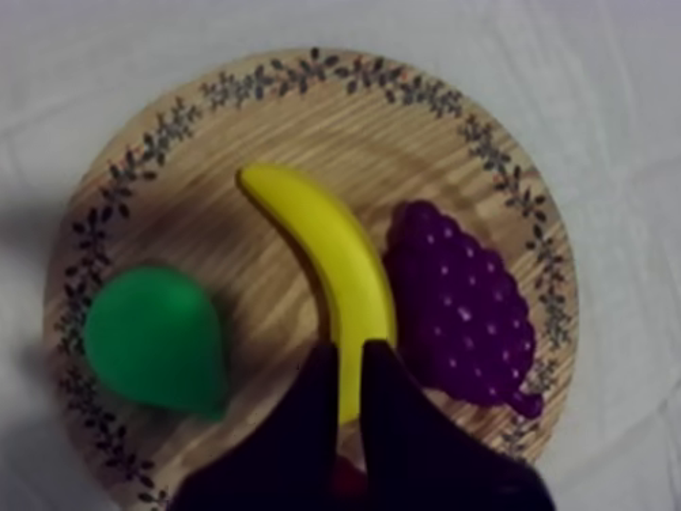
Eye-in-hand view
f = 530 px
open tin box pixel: not in view
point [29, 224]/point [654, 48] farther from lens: point [654, 48]
